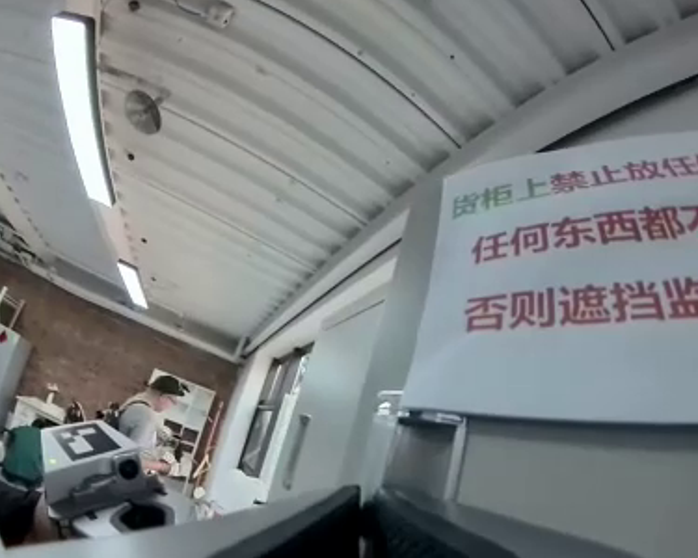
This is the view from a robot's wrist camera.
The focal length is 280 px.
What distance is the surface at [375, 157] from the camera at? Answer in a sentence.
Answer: The distance from the camera to the surface at [375, 157] is 1.397 meters.
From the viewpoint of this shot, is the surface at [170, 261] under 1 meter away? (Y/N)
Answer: N
